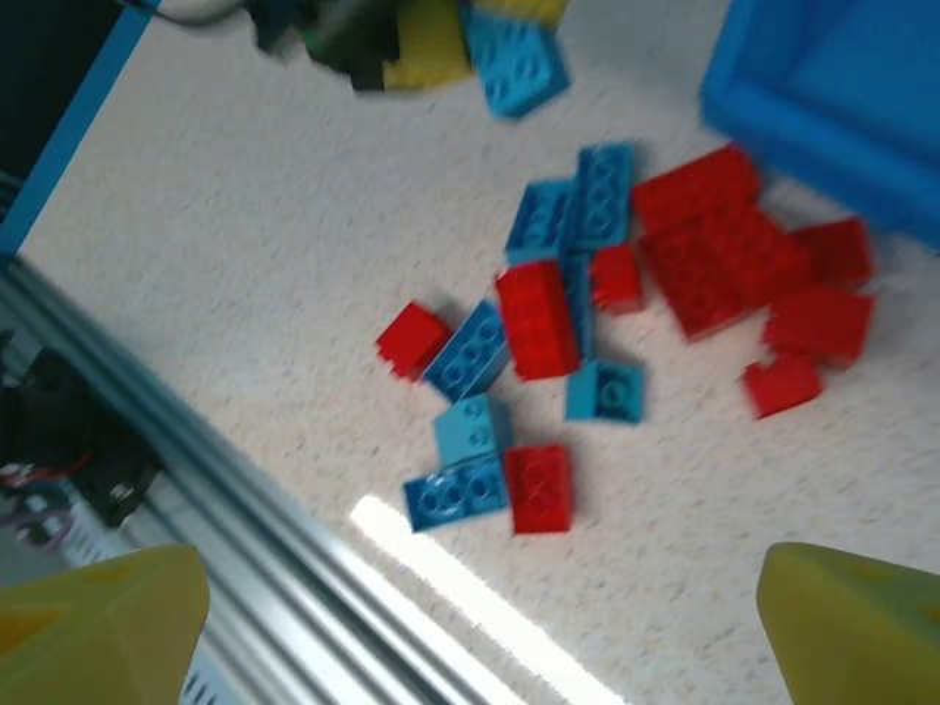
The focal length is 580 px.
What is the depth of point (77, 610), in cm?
6.8
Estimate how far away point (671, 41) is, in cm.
36.5
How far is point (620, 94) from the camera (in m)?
0.371
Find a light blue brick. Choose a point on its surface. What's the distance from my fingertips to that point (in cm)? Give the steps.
Where the fingertips would meet: pixel (480, 572), depth ≈ 9.3 cm
Light blue brick: pixel (605, 389), depth ≈ 31.4 cm
Ahead = object depth - fingertip depth = 31.4 - 9.3 = 22.1 cm
Right of the fingertips ≈ 7.2 cm
Down from the fingertips ≈ -1.7 cm
Total distance = √(ahead² + right² + down²) = √(22.1² + 7.2² + (-1.7)²) = 23.3 cm
